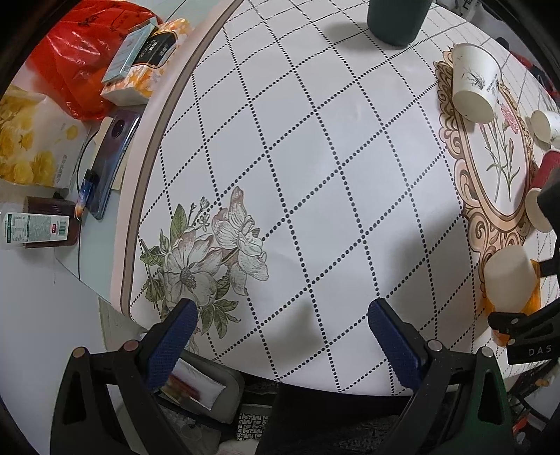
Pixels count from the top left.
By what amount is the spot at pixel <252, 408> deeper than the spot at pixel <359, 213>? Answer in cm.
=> 35.4
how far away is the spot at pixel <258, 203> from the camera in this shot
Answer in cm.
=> 18.4
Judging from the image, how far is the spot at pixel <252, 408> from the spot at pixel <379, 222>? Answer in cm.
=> 69.5
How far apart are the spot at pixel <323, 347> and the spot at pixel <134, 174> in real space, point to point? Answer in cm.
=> 28.0
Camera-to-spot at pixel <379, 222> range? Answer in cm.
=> 16.7
